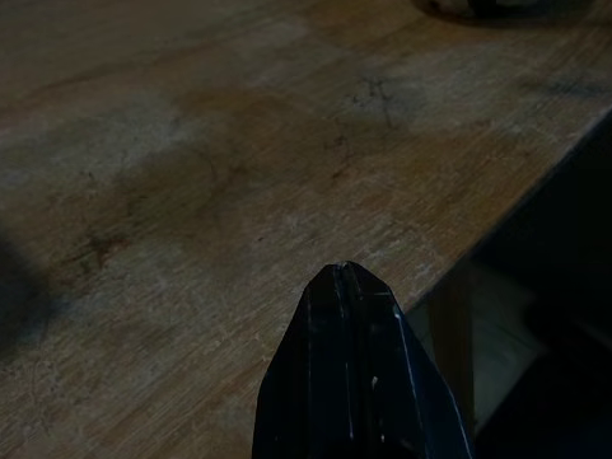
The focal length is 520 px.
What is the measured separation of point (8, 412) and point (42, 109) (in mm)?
175

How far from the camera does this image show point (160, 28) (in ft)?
1.139

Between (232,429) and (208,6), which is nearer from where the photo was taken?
(232,429)

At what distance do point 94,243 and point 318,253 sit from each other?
3.25 inches

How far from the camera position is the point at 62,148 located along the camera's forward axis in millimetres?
238

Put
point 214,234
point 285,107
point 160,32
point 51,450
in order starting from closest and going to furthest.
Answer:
point 51,450 < point 214,234 < point 285,107 < point 160,32

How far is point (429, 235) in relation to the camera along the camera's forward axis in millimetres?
195

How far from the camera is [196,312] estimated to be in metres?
0.168

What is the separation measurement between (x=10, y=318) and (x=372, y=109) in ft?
0.606

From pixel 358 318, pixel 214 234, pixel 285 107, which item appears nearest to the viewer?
pixel 358 318

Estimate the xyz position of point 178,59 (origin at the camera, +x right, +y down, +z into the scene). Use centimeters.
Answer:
(-7.7, -10.3, 31.1)

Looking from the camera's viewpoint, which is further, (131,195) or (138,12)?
(138,12)

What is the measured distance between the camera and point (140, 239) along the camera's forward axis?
0.193 metres

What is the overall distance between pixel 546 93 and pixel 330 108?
116 millimetres

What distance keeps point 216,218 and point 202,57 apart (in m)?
0.151

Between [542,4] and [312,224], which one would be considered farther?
[542,4]

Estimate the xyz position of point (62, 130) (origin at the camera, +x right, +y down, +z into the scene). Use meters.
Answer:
(-0.118, -0.048, 0.250)

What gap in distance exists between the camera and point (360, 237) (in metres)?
0.195

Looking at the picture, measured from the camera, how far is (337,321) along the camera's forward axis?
0.086m

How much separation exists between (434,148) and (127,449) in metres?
0.175

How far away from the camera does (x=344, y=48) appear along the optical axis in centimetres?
32.0

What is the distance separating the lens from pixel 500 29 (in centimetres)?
33.8

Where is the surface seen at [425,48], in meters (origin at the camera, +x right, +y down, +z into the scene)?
(0.074, -0.111, 0.319)
